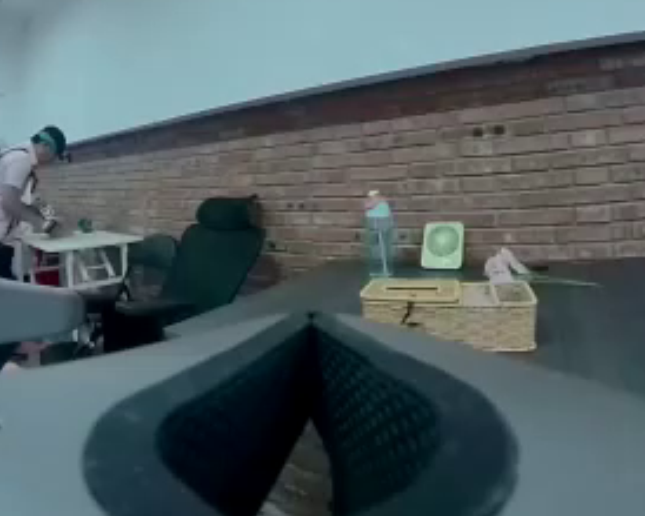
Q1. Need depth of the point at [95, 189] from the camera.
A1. 249.5 cm

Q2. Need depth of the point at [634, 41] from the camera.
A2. 71.5 cm

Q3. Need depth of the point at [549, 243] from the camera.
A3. 106.9 cm

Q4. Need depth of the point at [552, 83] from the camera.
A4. 93.6 cm

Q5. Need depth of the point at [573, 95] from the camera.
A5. 91.3 cm

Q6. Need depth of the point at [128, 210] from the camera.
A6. 225.9 cm

